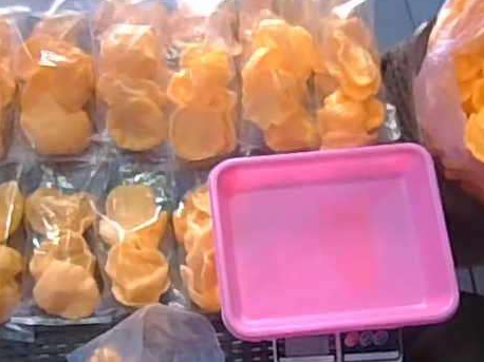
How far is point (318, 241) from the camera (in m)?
0.63
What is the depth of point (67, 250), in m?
0.67
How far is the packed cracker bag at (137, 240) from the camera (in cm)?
69.2
